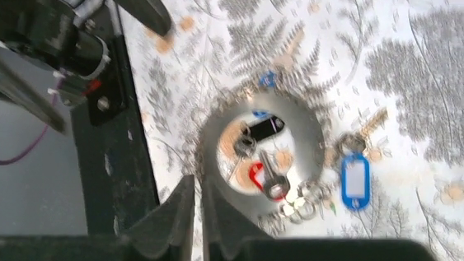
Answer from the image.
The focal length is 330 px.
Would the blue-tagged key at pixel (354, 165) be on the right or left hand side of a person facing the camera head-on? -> Left
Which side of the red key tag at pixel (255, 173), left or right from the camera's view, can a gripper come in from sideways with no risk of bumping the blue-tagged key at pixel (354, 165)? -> Left
